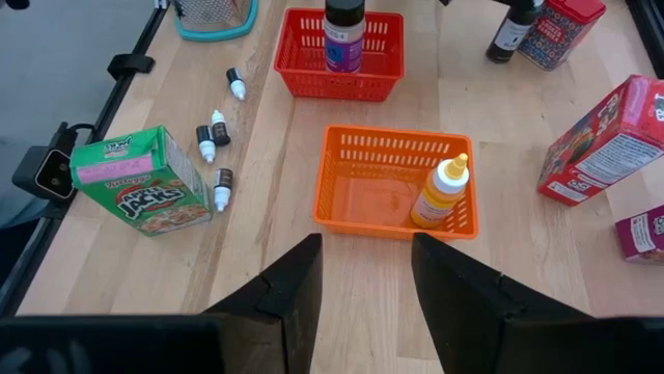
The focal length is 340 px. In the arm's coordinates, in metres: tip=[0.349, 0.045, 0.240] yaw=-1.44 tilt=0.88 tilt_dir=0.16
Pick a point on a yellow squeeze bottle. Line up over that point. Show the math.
Yellow squeeze bottle: at (441, 192)
Going straight down, the gripper lands at: (352, 335)
Error right in the image ~ 0.078 m
Error up in the image ~ 0.105 m
Image right, in the arm's axes = (cos(yaw), sin(yaw)) = (cos(-1.44), sin(-1.44)) = (0.130, -0.991)
Image up, in the arm's axes = (-sin(yaw), cos(yaw)) = (0.991, 0.130)
Move = error right * image right + error up * image up = 0.078 * (0.130, -0.991) + 0.105 * (0.991, 0.130) = (0.114, -0.064) m
Goal = tip + move = (0.349, 0.045) + (0.114, -0.064) = (0.463, -0.019) m
Distance to move = sqrt(0.114**2 + (-0.064)**2) = 0.131 m
Lined up before the move (within 0.02 m)? 0.131 >= 0.02, so no
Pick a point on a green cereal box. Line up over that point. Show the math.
Green cereal box: at (140, 187)
Going straight down, the gripper lands at: (352, 335)
Error right in the image ~ -0.178 m
Error up in the image ~ 0.103 m
Image right, in the arm's axes = (cos(yaw), sin(yaw)) = (cos(-1.44), sin(-1.44)) = (0.130, -0.991)
Image up, in the arm's axes = (-sin(yaw), cos(yaw)) = (0.991, 0.130)
Move = error right * image right + error up * image up = -0.178 * (0.130, -0.991) + 0.103 * (0.991, 0.130) = (0.079, 0.190) m
Goal = tip + move = (0.349, 0.045) + (0.079, 0.190) = (0.428, 0.235) m
Distance to move = sqrt(0.079**2 + 0.190**2) = 0.206 m
Lined up before the move (within 0.02 m)? 0.206 >= 0.02, so no
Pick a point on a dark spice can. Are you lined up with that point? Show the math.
Dark spice can: at (344, 30)
Going straight down, the gripper lands at: (352, 335)
Error right in the image ~ -0.002 m
Error up in the image ~ 0.305 m
Image right, in the arm's axes = (cos(yaw), sin(yaw)) = (cos(-1.44), sin(-1.44)) = (0.130, -0.991)
Image up, in the arm's axes = (-sin(yaw), cos(yaw)) = (0.991, 0.130)
Move = error right * image right + error up * image up = -0.002 * (0.130, -0.991) + 0.305 * (0.991, 0.130) = (0.302, 0.042) m
Goal = tip + move = (0.349, 0.045) + (0.302, 0.042) = (0.651, 0.087) m
Distance to move = sqrt(0.302**2 + 0.042**2) = 0.305 m
Lined up (within 0.02 m)? 0.305 >= 0.02, so no
